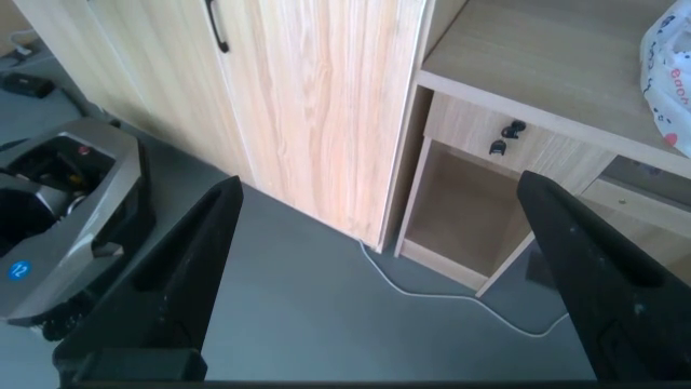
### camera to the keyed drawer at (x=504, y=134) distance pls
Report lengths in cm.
Close to 55.6 cm.

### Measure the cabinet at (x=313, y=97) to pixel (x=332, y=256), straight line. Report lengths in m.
Around 0.545 m, point to point.

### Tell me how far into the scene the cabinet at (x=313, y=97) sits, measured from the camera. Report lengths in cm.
I'd say 70.8 cm.

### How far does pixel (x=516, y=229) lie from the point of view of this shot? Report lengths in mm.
900 mm from the camera.

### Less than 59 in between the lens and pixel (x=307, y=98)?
Yes

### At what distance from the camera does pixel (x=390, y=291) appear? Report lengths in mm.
1049 mm.

